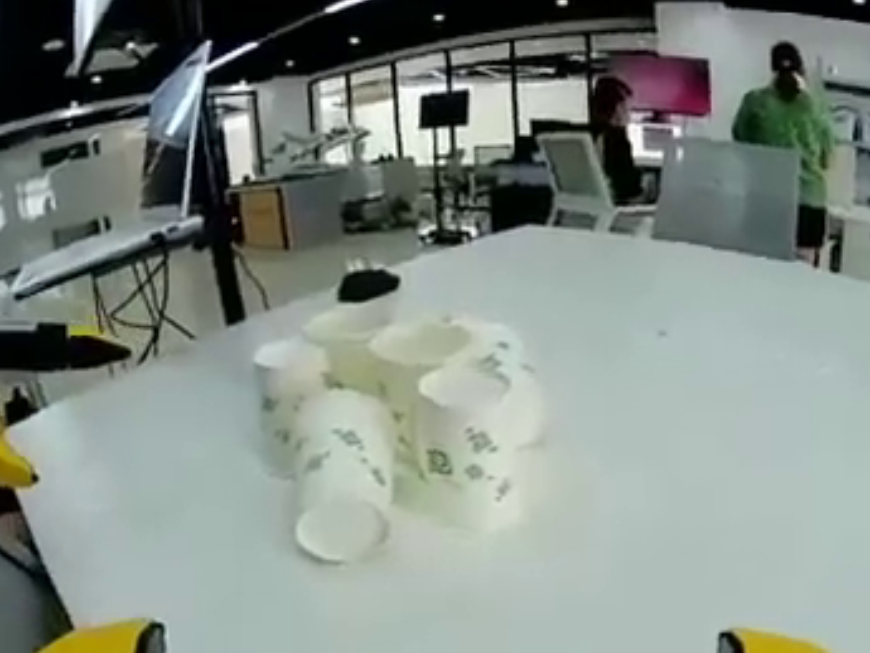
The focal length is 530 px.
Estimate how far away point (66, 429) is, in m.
0.458
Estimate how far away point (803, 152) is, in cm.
169.4
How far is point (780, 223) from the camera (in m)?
1.234
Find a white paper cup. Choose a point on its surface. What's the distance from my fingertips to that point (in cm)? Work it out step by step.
Where the fingertips would meet: at (480, 595), depth ~ 12.8 cm
White paper cup: at (346, 429), depth ~ 30.5 cm
Ahead = object depth - fingertip depth = 30.5 - 12.8 = 17.7 cm
Right of the fingertips ~ -6.3 cm
Down from the fingertips ~ -2.6 cm
Total distance = sqrt(ahead**2 + right**2 + down**2) = sqrt(17.7**2 + (-6.3)**2 + (-2.6)**2) = 19.0 cm
